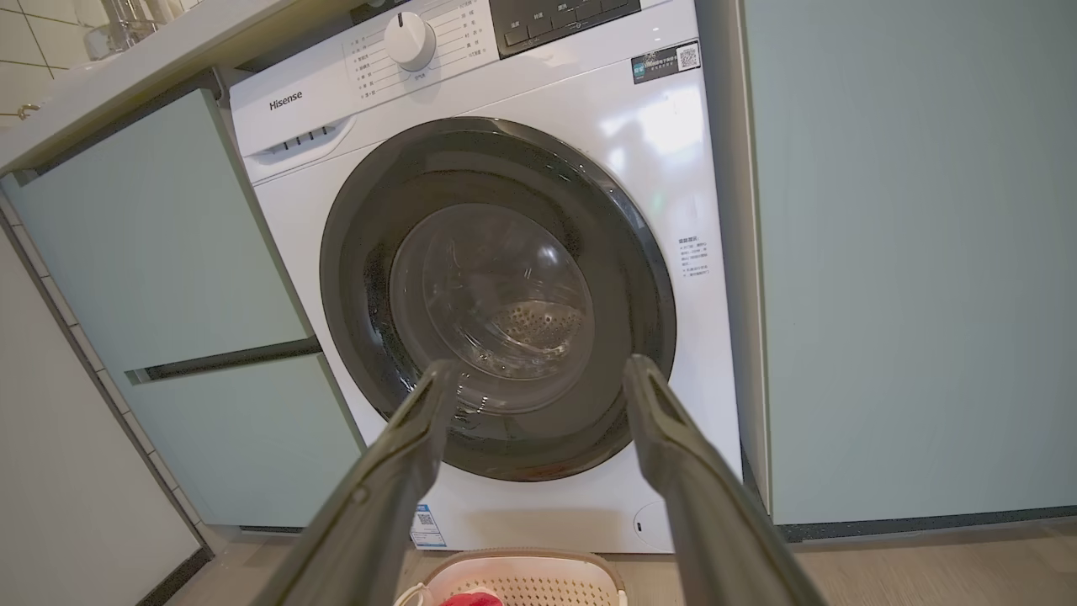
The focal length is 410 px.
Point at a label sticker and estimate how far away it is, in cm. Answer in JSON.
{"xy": [675, 60], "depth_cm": 41.6}
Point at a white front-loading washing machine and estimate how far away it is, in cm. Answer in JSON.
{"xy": [484, 179], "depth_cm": 47.5}
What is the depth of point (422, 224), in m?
0.543
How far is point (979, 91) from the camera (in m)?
0.374
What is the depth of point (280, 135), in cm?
54.1
